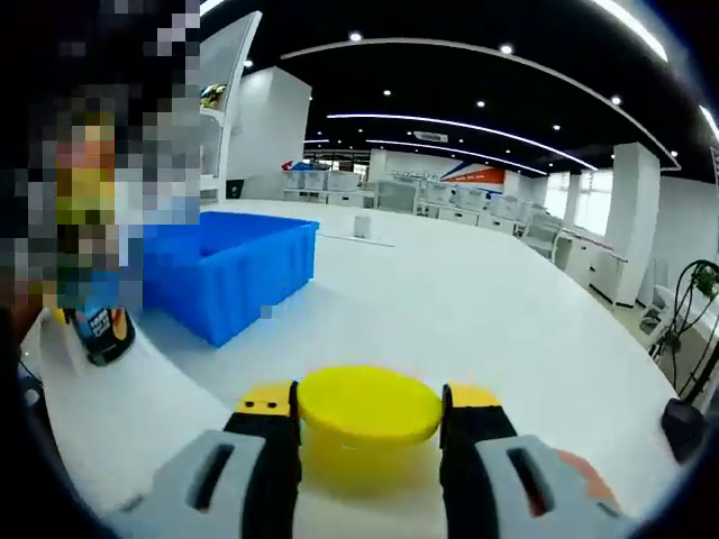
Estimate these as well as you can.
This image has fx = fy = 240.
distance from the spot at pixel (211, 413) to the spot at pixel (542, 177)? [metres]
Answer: 7.445 meters
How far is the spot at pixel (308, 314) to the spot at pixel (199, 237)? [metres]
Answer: 0.251 meters
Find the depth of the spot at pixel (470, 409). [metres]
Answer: 0.073 meters
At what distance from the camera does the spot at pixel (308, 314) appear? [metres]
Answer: 0.220 meters
